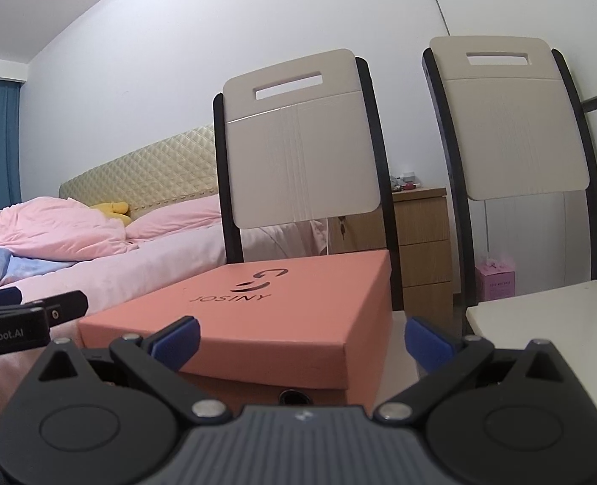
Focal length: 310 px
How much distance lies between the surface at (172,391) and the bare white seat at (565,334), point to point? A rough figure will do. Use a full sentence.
The straight-line distance between the surface at (172,391) and the bare white seat at (565,334) is 45 centimeters.
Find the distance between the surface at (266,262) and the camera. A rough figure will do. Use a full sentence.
Along the camera's viewing axis, the surface at (266,262) is 54 centimeters out.
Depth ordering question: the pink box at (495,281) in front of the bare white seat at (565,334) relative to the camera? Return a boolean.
false
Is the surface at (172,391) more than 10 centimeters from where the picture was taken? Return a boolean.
false
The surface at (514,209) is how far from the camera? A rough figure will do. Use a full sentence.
From the viewpoint of this photo, the surface at (514,209) is 97 centimeters away.
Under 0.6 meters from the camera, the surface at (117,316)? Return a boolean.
true
